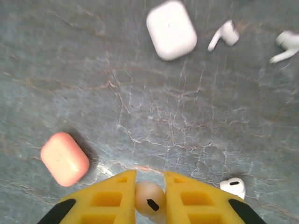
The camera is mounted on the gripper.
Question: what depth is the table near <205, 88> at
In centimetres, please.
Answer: 19.3

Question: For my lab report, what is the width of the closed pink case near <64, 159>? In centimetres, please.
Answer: 4.4

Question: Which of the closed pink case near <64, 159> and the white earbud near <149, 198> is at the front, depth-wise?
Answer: white earbud

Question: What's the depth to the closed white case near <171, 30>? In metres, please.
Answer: 0.187

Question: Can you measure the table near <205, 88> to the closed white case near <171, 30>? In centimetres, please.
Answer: 7.0

